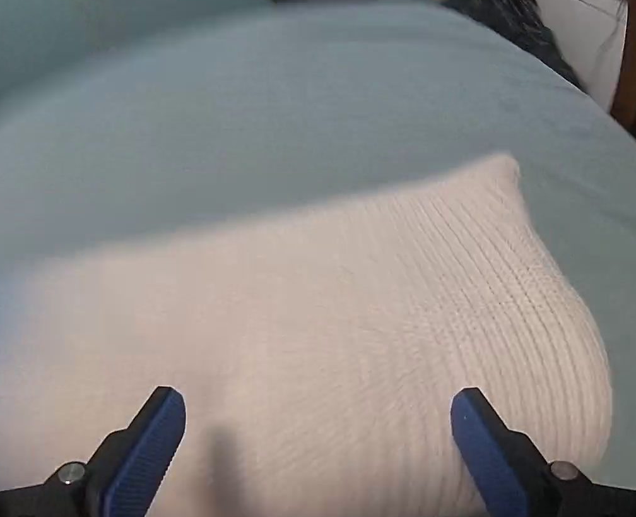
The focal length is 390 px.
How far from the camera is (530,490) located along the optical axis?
0.060 m

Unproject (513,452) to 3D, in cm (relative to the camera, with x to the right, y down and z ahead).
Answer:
(4.6, 4.4, 7.3)

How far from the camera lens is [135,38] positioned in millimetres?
1407

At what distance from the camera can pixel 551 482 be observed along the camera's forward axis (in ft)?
0.200

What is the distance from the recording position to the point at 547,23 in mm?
999

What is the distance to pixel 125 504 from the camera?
0.209 feet

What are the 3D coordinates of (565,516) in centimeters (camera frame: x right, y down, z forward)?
(4.8, 4.8, 5.0)

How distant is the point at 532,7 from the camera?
1.025m

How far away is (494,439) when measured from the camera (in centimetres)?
8.0

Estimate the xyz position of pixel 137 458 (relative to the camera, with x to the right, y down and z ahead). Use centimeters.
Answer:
(-4.2, 4.5, 7.4)

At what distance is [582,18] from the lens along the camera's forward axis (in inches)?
33.25

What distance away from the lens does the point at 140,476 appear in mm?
74
